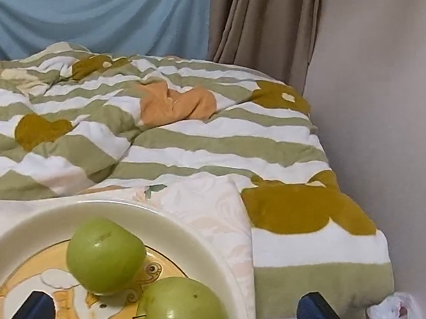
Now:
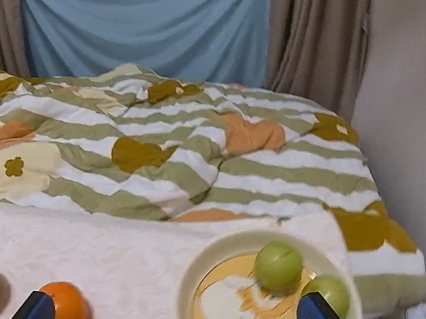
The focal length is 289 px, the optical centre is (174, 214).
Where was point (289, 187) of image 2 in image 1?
[214, 159]
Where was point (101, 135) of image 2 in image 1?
[10, 115]
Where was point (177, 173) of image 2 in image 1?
[70, 146]
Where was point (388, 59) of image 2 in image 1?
[342, 21]
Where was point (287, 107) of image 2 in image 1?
[226, 75]
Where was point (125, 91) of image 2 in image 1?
[49, 69]
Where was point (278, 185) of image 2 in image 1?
[202, 157]
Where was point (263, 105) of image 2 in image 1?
[198, 75]
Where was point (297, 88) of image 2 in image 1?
[242, 58]
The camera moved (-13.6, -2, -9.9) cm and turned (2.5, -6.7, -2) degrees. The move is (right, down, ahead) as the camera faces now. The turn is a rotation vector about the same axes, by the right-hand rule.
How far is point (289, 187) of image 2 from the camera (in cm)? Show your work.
Match in image 1: (214, 159)
Lens distortion: too large to triangulate
Depth ≈ 70.3 cm
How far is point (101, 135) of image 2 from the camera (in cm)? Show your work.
Match in image 1: (10, 115)
Lens distortion: too large to triangulate
Depth ≈ 80.8 cm
